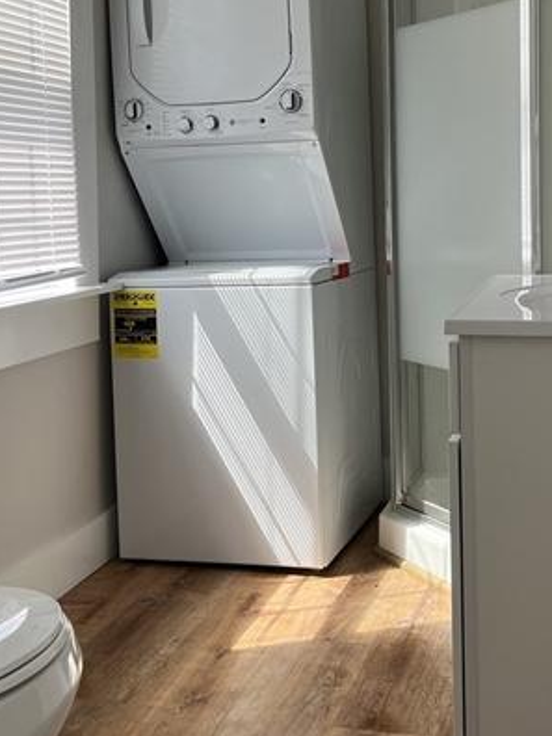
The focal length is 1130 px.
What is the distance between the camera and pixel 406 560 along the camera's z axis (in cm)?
328

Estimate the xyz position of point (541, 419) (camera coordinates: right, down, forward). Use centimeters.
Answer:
(45, 9, 189)

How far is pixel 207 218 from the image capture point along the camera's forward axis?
3495 mm

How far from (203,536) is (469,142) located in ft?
4.39

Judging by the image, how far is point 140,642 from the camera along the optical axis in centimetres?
285

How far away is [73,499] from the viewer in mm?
3238

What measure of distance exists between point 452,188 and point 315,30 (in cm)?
60

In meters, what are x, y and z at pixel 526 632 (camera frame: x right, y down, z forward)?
(0.42, 0.44, 1.94)

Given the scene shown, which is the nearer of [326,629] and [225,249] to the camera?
[326,629]

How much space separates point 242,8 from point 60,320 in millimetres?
1001

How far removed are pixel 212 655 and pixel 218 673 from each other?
10 cm

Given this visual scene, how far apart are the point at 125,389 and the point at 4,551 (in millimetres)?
607

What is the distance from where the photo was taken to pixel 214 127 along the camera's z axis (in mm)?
3192

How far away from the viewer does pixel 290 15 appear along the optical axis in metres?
3.09

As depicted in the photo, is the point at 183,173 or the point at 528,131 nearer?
the point at 528,131

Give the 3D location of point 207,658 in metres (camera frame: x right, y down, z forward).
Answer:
(-0.15, 0.66, 2.74)

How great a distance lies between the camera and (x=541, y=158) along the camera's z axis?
2.77 meters

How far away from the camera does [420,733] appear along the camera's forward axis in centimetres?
232

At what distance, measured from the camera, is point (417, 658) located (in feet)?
8.71

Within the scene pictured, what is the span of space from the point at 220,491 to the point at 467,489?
1.42m
